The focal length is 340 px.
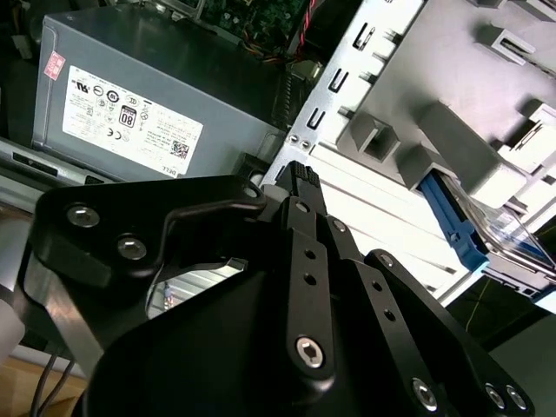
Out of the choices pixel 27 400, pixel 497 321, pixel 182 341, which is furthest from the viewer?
pixel 497 321

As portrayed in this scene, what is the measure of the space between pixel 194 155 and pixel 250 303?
0.15 m

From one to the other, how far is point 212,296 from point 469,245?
9.30 inches

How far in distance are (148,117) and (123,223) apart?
0.14 m

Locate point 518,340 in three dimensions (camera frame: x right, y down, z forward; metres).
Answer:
(1.218, 0.673, 1.715)

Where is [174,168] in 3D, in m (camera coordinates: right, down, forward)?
(-0.065, -0.025, 0.218)

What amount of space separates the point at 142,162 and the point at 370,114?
9.14 inches

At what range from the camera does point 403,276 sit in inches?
4.48

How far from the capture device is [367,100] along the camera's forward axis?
13.40 inches

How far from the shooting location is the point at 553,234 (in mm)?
1423

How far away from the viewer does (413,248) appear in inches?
17.64

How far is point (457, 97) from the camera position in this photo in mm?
333

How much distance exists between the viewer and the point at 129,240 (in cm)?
7.4

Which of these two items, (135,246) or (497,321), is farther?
(497,321)

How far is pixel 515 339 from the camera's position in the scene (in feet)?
5.67

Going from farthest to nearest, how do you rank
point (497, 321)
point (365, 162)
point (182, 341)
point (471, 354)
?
point (497, 321), point (365, 162), point (471, 354), point (182, 341)

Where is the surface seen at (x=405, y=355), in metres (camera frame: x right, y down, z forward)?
(0.027, 0.032, 0.072)

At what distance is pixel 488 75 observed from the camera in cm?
32.0

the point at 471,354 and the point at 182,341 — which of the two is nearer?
the point at 182,341

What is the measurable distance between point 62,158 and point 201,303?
19.4cm

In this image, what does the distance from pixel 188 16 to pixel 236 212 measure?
0.24 metres

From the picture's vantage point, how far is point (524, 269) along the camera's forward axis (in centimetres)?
25.3

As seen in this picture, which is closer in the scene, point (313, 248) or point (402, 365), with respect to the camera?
point (402, 365)
